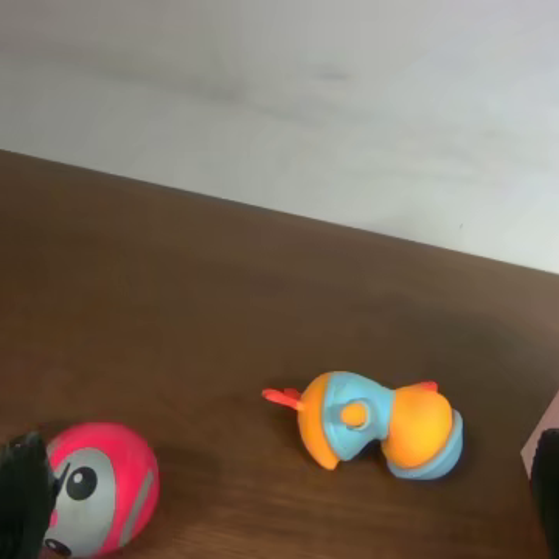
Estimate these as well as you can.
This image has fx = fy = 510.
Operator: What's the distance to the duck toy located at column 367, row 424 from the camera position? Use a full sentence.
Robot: The distance from the camera to the duck toy located at column 367, row 424 is 0.283 metres.
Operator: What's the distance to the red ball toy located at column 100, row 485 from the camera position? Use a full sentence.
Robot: The distance from the camera to the red ball toy located at column 100, row 485 is 0.209 metres.
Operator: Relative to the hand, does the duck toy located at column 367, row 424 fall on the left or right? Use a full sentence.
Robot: Aligning the TCP with the duck toy located at column 367, row 424 requires a shift to the right.
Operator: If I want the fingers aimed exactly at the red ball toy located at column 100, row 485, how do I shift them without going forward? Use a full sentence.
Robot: Aligning the claw with the red ball toy located at column 100, row 485 in the gripper frame takes 0.082 metres left and 0.096 metres down.
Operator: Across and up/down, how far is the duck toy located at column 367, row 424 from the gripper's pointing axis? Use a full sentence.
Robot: The alignment correction needed for the duck toy located at column 367, row 424 in gripper coordinates is 0.039 metres right and 0.125 metres down.
